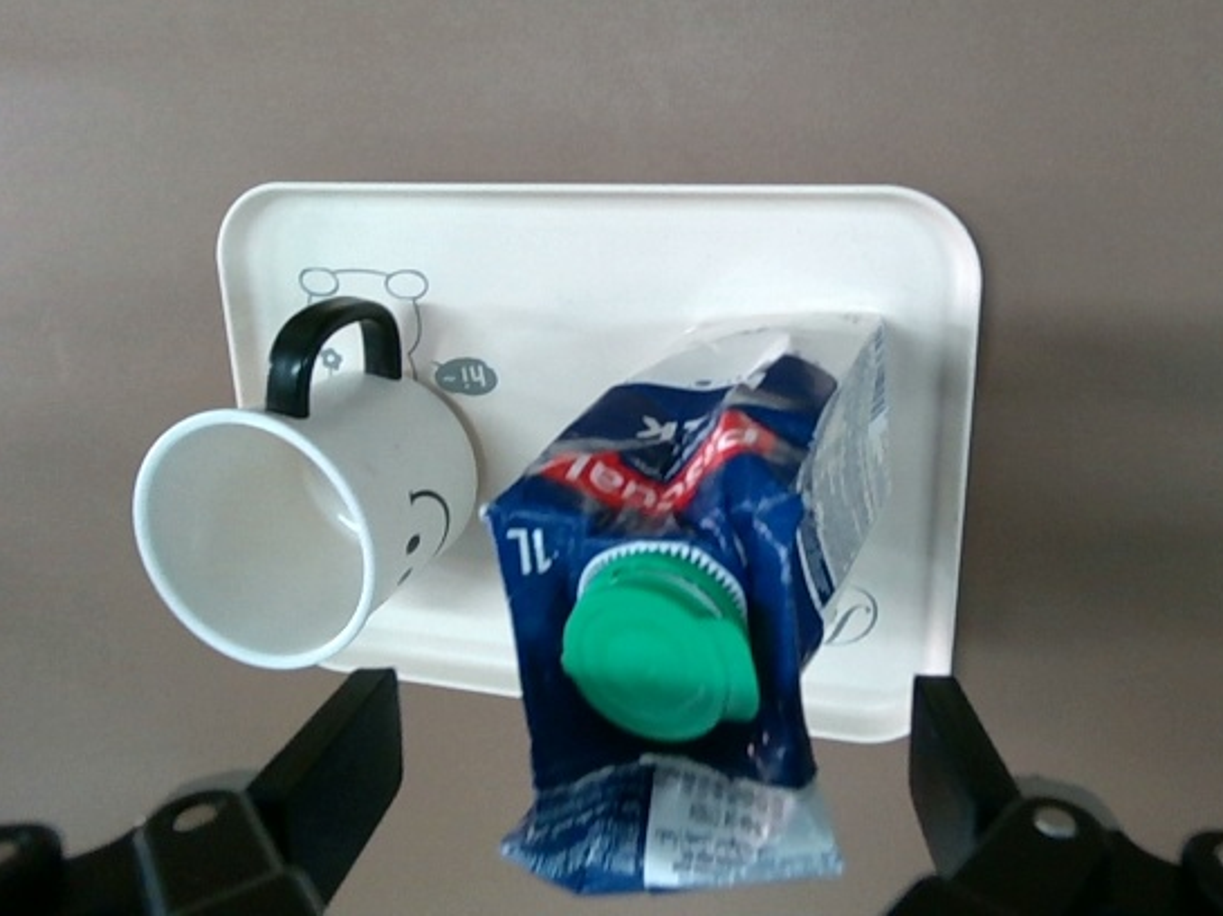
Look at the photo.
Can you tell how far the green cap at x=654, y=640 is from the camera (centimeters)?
It's 14.0 centimeters away.
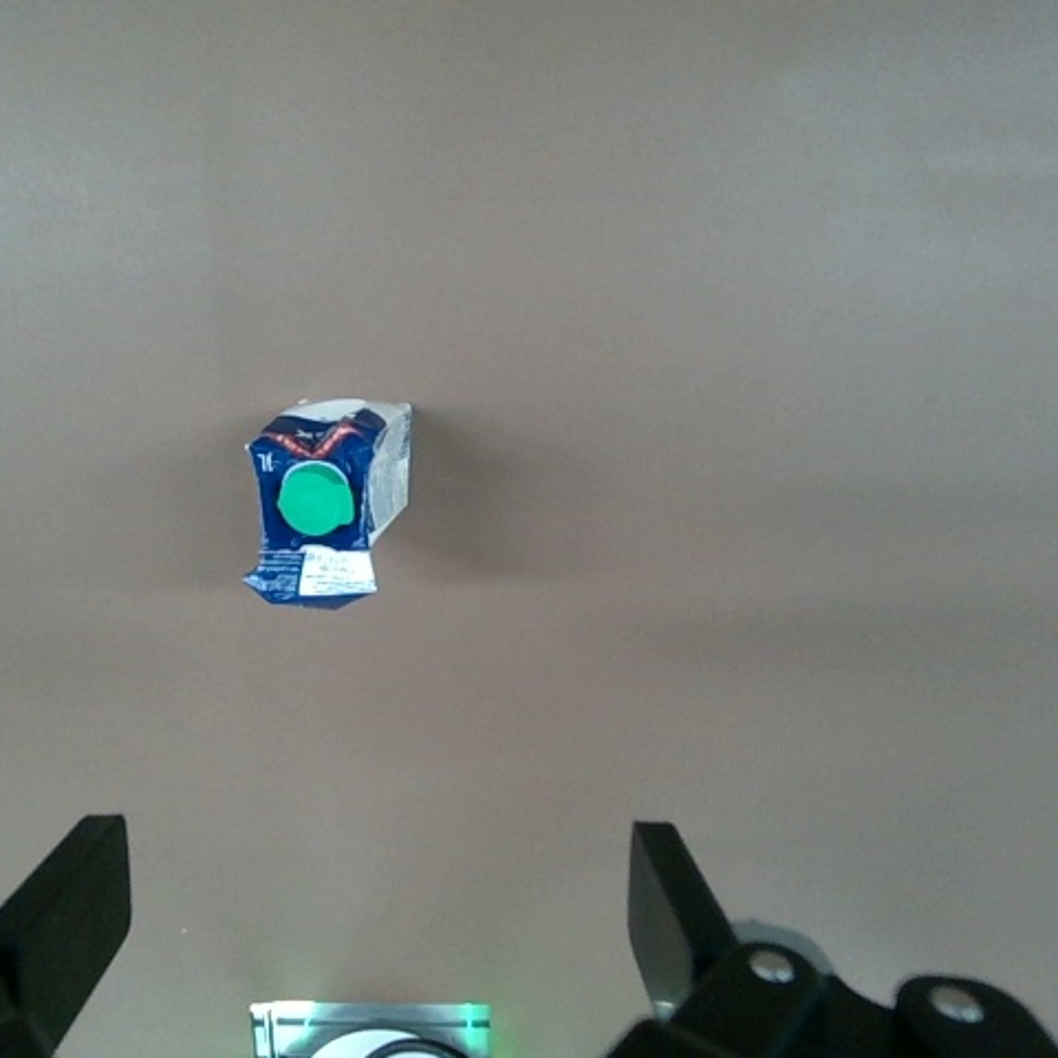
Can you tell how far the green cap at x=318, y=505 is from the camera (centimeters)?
It's 38.9 centimeters away.
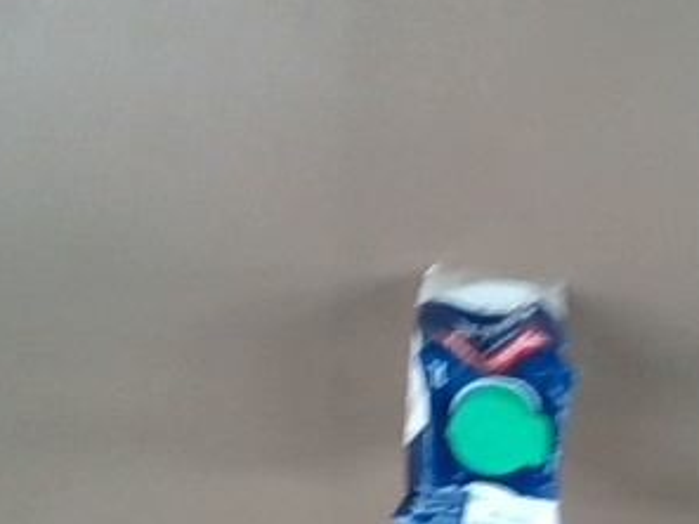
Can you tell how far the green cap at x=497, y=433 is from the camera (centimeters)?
It's 32.4 centimeters away.
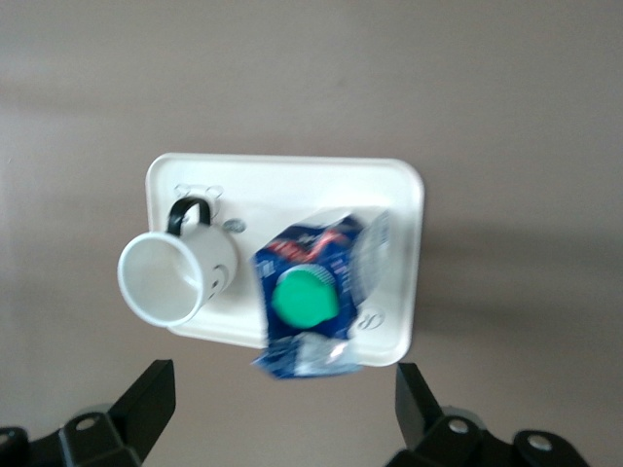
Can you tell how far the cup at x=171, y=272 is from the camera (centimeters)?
It's 42.8 centimeters away.
